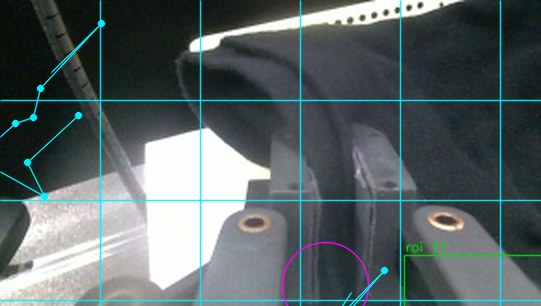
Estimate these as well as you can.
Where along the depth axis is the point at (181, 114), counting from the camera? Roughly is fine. 132 cm.
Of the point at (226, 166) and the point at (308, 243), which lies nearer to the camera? The point at (308, 243).
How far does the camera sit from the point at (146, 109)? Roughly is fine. 127 cm.
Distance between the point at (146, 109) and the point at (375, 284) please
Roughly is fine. 126 cm.
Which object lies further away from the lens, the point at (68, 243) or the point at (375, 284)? The point at (68, 243).
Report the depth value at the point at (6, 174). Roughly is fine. 125 cm.
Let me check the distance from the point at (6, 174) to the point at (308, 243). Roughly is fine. 142 cm.
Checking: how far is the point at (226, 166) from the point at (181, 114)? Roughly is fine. 99 cm.
